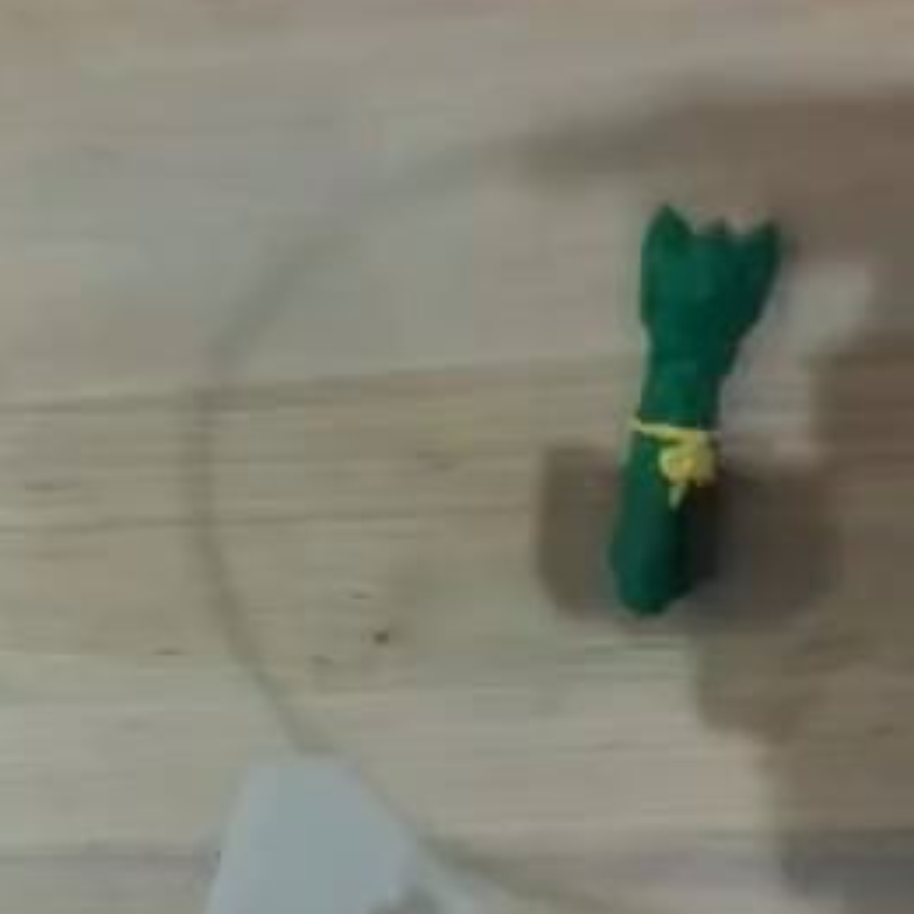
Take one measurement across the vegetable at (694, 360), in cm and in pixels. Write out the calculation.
Physical size ~ 9.9 cm
Edges: (654, 613), (717, 222)
Size in the image = sqrt((717 - 654)**2 + (613 - 222)**2) = 396 px
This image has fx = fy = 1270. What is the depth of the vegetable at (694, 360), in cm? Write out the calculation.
Depth = focal length * physical size / size in the image = 1270 * 9.9 / 396 = 31.8 cm
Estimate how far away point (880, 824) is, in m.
0.358
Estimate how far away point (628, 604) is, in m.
0.331
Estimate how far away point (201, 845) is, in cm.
39.7
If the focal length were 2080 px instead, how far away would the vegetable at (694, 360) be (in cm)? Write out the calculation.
Depth = focal length * physical size / size in the image = 2080 * 9.9 / 396 = 52.0 cm
